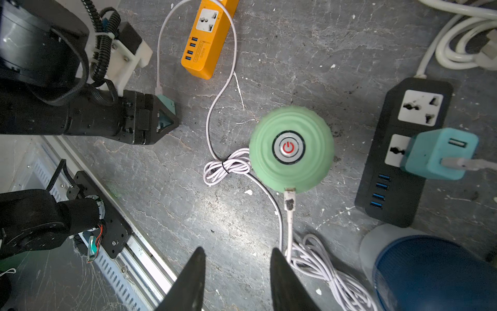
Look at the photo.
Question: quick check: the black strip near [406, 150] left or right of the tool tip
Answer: It's right for the black strip near [406, 150].

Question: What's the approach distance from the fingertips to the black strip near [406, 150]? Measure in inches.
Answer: 4.6 inches from the fingertips.

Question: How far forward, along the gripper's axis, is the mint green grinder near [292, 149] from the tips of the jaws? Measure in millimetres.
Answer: 81 millimetres along the approach axis.

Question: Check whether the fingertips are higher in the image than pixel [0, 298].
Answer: Yes.

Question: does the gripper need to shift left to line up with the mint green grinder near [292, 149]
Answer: No.

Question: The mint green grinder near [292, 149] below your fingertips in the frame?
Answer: No.

